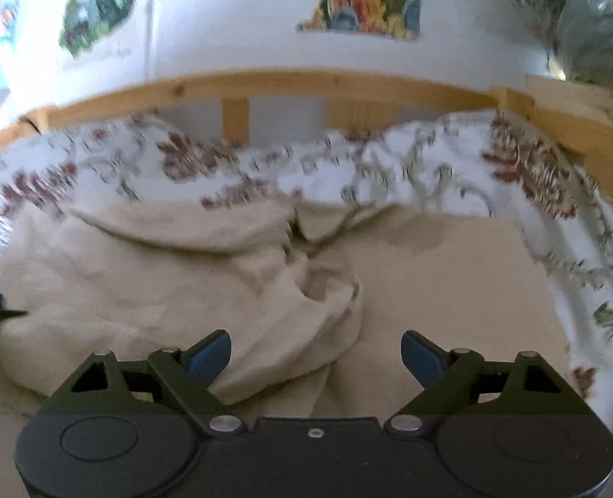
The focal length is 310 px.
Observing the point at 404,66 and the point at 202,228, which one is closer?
the point at 202,228

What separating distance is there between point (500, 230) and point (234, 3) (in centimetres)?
61.3

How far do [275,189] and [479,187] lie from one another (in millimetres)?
238

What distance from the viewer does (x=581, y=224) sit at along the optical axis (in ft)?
0.78

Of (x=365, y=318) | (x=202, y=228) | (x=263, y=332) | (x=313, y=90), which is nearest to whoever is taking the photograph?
(x=263, y=332)

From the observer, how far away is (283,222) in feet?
0.80

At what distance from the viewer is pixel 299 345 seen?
13.8cm

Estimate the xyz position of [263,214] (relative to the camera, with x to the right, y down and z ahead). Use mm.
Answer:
(-35, -28, 250)

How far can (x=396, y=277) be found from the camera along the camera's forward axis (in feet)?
0.76

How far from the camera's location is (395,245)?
26.6 cm

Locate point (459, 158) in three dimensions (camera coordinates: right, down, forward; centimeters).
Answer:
(18.8, -11.4, 33.9)

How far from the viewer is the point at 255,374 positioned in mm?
129

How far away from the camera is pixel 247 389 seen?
0.13 metres

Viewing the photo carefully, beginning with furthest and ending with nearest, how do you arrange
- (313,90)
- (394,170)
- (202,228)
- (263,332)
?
(313,90) > (394,170) > (202,228) > (263,332)

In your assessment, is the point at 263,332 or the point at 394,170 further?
the point at 394,170

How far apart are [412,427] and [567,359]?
15.7 centimetres

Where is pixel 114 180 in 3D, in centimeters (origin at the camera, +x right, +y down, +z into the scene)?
(-31.5, -11.4, 42.7)

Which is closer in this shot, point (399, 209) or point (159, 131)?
point (399, 209)

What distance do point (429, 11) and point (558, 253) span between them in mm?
531

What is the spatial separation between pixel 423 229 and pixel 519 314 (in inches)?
5.02

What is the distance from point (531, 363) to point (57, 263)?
0.31 metres

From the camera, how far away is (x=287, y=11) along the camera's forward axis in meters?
0.47

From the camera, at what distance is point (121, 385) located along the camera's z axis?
63 millimetres
